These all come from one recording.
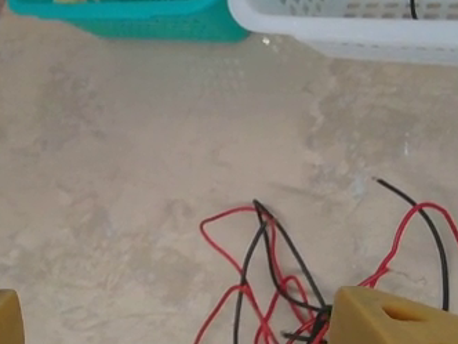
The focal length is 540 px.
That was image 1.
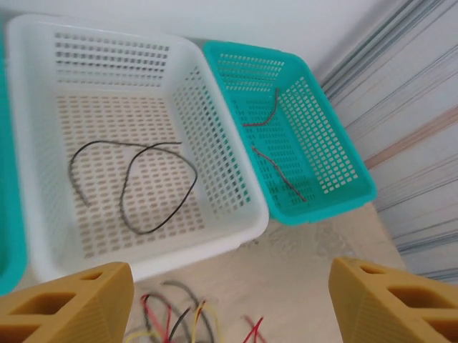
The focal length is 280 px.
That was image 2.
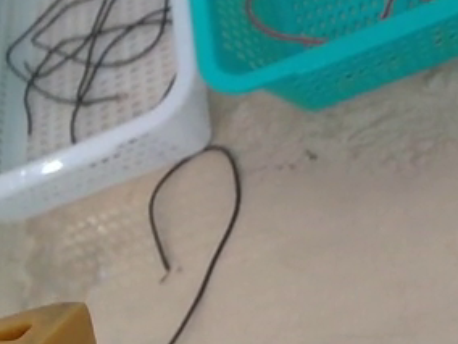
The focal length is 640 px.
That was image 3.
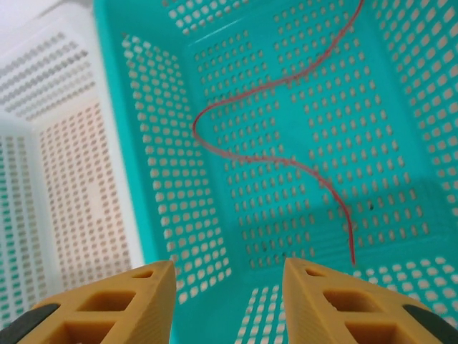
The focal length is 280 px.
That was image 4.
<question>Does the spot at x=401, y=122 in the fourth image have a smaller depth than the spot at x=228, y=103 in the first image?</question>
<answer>yep</answer>
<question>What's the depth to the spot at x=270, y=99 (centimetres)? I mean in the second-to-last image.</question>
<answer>50.2</answer>
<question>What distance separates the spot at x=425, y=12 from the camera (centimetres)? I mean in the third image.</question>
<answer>34.5</answer>
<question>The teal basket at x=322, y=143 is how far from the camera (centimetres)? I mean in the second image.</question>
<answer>58.4</answer>
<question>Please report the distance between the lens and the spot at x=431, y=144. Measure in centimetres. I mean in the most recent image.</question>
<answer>23.0</answer>
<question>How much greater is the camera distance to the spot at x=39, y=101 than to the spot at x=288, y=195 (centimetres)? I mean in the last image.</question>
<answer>9.4</answer>
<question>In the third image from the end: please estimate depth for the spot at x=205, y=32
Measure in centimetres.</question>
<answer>55.8</answer>
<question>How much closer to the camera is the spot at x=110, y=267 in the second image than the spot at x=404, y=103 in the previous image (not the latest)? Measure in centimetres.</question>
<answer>36.2</answer>
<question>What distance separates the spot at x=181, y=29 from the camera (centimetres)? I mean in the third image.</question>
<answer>42.7</answer>
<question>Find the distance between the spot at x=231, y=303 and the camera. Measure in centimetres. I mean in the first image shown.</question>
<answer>41.9</answer>
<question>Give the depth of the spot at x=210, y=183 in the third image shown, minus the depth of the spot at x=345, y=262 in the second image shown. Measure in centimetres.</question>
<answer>41.2</answer>
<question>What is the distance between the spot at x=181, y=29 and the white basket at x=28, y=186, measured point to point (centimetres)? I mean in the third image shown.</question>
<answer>14.4</answer>
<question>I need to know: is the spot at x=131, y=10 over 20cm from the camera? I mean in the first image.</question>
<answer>yep</answer>
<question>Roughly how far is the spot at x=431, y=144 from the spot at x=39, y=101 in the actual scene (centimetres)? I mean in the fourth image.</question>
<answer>45.3</answer>
